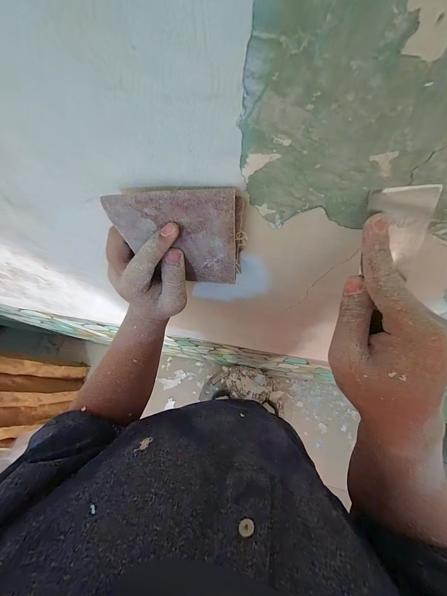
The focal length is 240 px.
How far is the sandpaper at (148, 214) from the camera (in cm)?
21.8
